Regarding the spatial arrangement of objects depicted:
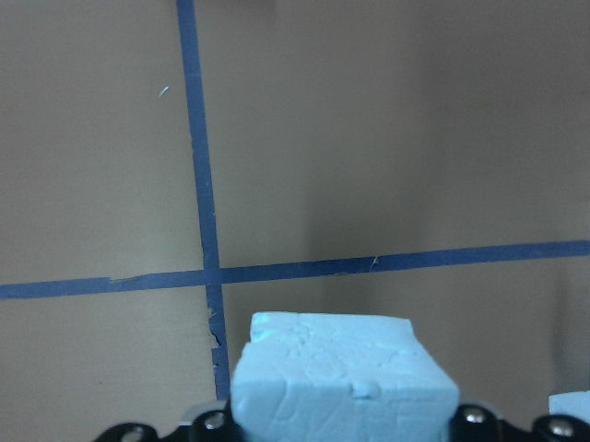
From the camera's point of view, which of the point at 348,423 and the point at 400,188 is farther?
the point at 400,188

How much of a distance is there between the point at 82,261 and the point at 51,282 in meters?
0.03

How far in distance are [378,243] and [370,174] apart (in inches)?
1.67

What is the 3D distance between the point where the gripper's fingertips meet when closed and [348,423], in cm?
5.2

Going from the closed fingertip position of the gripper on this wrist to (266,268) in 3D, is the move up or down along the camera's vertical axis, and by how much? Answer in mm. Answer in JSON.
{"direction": "up", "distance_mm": 29}

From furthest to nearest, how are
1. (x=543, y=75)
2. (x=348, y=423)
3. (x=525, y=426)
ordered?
(x=525, y=426), (x=543, y=75), (x=348, y=423)

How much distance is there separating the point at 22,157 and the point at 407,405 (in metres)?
0.26

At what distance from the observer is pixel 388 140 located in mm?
254

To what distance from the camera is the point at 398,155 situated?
0.838ft

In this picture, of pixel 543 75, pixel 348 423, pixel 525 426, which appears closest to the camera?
pixel 348 423

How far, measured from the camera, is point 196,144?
25.6 cm

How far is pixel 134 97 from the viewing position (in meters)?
0.25

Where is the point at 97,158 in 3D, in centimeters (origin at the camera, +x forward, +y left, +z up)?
(25.7, 12.1, 3.9)

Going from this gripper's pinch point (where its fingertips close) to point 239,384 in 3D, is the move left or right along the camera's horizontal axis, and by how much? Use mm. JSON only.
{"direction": "left", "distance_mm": 27}

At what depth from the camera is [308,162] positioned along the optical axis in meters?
0.26

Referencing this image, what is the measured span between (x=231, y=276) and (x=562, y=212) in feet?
0.67

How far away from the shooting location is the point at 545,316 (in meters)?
0.27

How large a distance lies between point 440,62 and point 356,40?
1.98 inches

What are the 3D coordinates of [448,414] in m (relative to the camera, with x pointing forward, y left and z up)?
(0.107, -0.038, -0.048)

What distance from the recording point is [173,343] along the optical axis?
0.27 m

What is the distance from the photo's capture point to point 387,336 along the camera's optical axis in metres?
0.14

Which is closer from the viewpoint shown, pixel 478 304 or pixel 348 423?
pixel 348 423

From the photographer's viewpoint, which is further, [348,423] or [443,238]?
[443,238]

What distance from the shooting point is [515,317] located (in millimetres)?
266

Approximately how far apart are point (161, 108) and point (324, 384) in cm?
20.1

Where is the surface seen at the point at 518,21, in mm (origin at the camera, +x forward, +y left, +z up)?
(245, -127, 116)

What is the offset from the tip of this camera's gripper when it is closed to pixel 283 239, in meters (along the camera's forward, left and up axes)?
(0.102, 0.021, 0.047)
